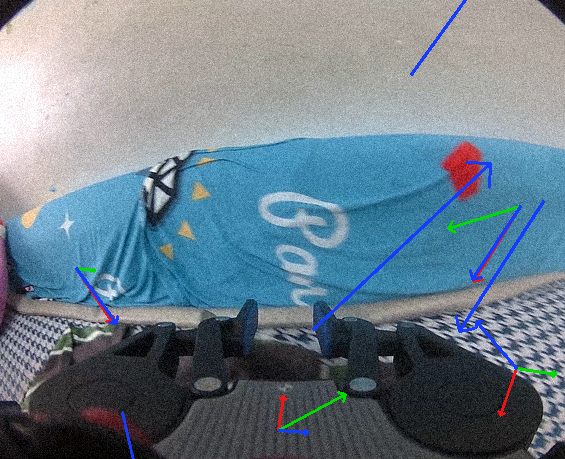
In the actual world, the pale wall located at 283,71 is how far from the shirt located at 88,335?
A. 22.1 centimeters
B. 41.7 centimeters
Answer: B.
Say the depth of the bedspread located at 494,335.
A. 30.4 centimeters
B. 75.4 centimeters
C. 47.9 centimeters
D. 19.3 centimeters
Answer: D.
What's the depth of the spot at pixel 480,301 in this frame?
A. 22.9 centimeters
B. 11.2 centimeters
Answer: A.
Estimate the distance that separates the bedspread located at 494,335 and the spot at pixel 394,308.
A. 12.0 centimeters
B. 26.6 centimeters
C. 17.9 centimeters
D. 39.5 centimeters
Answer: A.
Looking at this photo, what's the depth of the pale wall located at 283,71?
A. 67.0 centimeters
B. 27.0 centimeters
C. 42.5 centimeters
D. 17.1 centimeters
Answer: B.
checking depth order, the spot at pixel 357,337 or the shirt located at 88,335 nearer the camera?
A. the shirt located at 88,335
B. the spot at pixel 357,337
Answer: B.
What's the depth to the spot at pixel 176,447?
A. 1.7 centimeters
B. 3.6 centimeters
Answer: B.
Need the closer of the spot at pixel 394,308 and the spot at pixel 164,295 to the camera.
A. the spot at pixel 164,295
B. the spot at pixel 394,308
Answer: B.
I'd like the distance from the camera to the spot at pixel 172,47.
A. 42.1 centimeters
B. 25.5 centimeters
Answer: B.
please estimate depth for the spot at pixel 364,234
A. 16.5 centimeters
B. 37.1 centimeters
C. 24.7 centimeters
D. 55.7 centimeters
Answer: C.
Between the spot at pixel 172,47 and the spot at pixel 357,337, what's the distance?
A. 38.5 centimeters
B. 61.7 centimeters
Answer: A.
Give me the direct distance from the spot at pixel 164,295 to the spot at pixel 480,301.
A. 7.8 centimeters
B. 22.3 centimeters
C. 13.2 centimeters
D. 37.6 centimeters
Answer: D.
